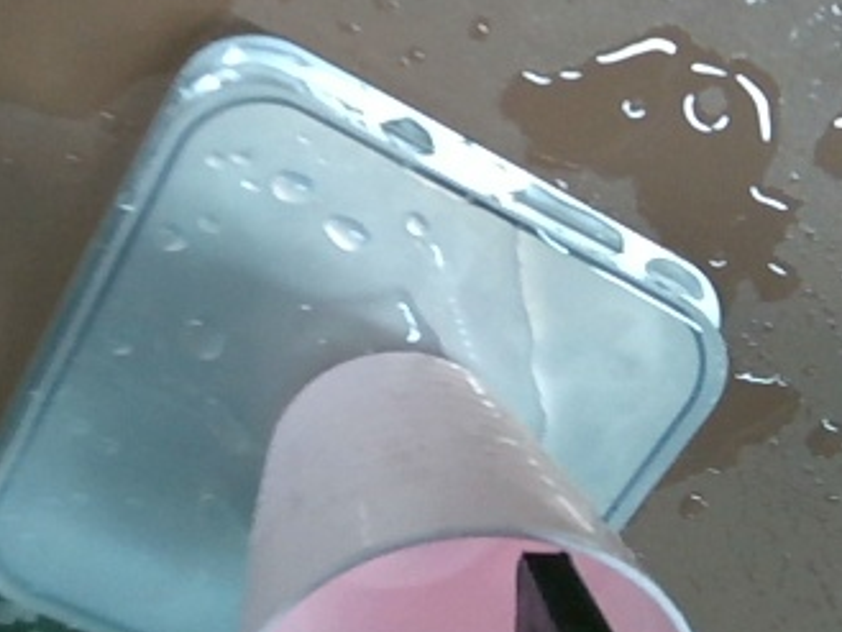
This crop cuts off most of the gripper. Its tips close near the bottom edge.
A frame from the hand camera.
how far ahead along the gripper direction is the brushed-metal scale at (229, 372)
6.3 centimetres
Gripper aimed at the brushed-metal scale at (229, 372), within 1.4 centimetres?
no
